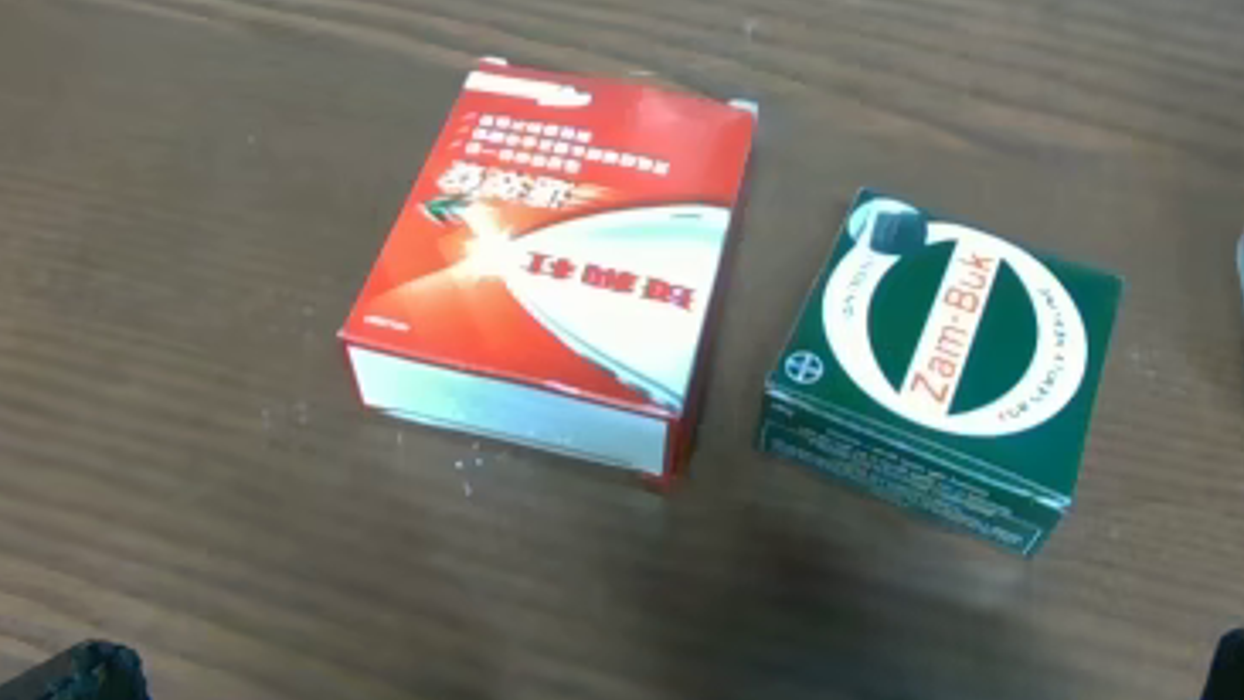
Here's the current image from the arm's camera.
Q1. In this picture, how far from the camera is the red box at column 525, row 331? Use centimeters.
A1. 22.3

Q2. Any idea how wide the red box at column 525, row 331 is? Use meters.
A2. 0.069

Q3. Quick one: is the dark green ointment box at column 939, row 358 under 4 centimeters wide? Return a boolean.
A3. false

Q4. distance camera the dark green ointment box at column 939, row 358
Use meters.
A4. 0.227

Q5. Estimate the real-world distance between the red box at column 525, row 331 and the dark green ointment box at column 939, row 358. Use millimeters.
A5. 85

